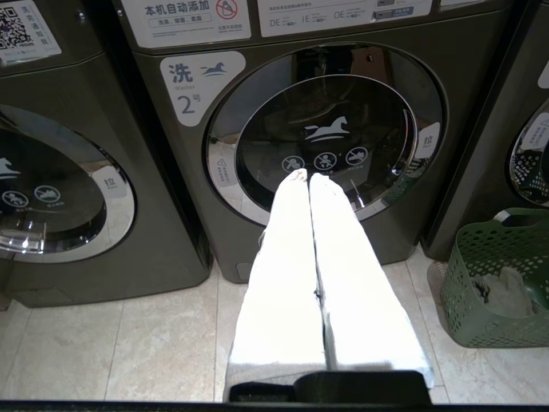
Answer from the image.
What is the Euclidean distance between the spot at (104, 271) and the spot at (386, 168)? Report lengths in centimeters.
About 89.5 cm.
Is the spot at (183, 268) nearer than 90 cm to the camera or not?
No.
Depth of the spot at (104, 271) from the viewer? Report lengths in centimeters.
About 116.9 cm.
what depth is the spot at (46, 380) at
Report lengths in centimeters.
About 119.8 cm.
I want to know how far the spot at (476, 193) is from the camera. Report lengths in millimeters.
About 1034 mm.
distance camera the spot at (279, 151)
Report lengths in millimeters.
About 862 mm.
